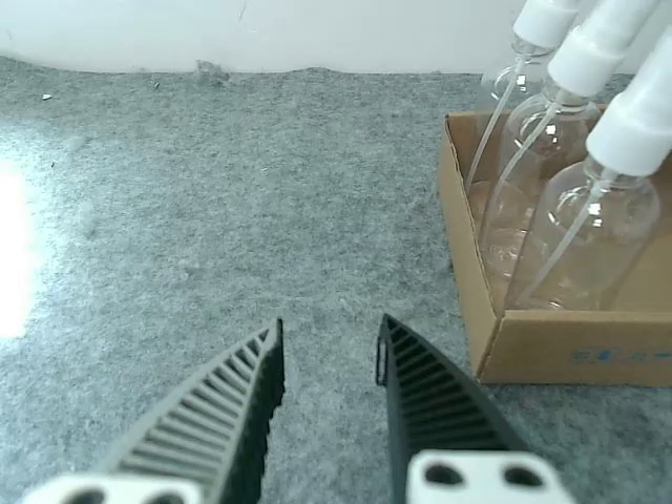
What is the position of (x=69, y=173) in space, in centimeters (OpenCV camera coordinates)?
(-21.6, -6.6, 38.7)

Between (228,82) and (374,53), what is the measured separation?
148 mm

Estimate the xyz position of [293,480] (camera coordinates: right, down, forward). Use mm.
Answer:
(-18, 98, 207)

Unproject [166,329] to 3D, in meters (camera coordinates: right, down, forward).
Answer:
(-0.095, 0.042, 0.268)

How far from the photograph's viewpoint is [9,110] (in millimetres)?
471

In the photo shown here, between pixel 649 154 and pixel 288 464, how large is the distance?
0.602 feet

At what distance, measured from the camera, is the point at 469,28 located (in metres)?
0.430

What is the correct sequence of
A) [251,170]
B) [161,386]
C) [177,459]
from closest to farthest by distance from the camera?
[177,459] → [161,386] → [251,170]

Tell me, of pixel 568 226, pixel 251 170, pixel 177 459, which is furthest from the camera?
pixel 251 170

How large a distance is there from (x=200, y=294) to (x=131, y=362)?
53 millimetres

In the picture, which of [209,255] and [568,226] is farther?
[209,255]

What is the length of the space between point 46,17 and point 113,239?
324 millimetres

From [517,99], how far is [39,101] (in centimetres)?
46.3

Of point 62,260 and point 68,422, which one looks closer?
point 68,422

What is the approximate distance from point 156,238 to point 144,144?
0.421ft

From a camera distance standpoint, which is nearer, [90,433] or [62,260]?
[90,433]

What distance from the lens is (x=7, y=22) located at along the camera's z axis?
1.652ft

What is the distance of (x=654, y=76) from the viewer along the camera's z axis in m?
0.137

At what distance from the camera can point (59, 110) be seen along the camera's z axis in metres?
0.463

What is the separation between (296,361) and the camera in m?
0.247

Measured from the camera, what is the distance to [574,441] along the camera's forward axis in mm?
211

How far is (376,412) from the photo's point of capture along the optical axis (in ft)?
0.738

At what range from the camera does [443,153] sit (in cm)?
30.9
